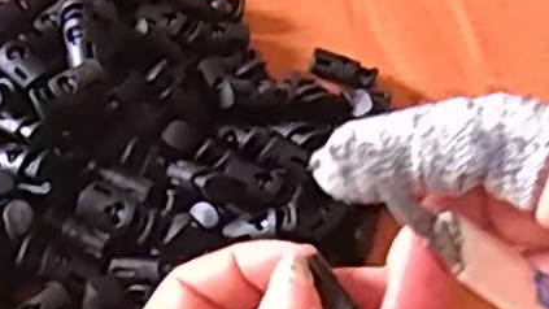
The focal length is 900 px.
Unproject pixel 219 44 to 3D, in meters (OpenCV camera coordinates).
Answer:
(-0.022, -0.045, 0.368)

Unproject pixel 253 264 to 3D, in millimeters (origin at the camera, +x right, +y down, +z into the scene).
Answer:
(-6, 30, 248)

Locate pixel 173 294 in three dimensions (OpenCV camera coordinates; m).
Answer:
(-0.028, 0.039, 0.247)

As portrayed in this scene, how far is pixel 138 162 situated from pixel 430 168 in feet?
0.457

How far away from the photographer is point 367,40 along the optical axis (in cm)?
39.5

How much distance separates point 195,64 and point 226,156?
1.98 inches

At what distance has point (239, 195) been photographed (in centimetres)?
31.0

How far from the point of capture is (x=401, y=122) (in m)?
0.212

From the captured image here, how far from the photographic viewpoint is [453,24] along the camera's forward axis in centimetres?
40.6

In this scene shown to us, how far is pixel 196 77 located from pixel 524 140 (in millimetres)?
171

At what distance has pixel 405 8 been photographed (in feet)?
1.338

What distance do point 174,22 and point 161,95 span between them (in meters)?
0.042

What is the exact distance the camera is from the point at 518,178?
0.668 ft

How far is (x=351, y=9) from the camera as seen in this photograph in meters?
0.404

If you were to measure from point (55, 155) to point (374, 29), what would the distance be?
15.7 centimetres

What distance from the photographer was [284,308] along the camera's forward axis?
22.6cm

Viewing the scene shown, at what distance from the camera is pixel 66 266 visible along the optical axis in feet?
0.973
